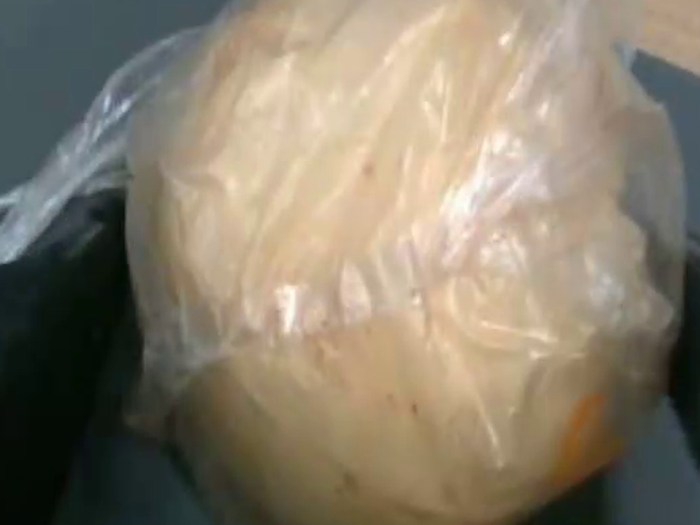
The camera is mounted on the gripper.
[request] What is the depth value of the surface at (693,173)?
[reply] 14.9 centimetres.
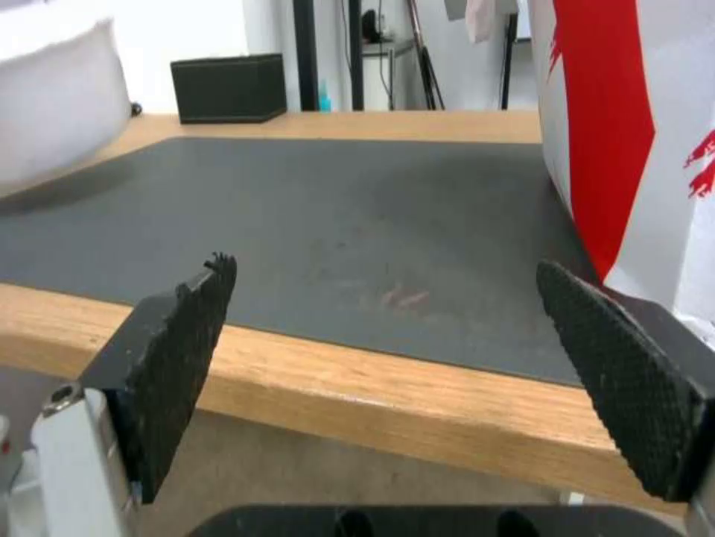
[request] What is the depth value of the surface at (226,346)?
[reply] 21.8 centimetres.
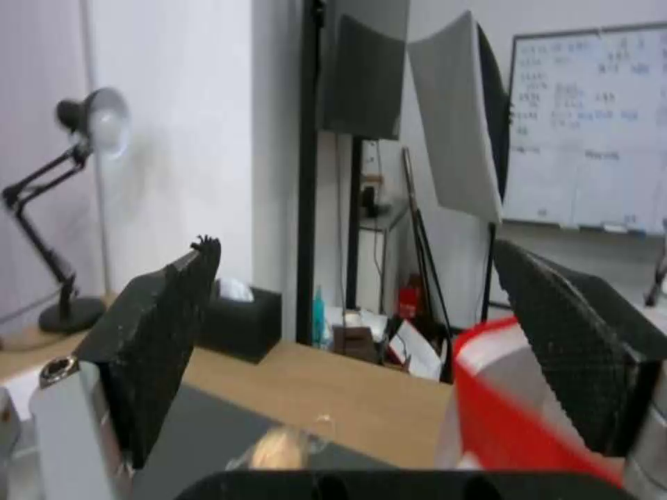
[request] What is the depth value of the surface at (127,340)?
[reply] 7.4 centimetres.
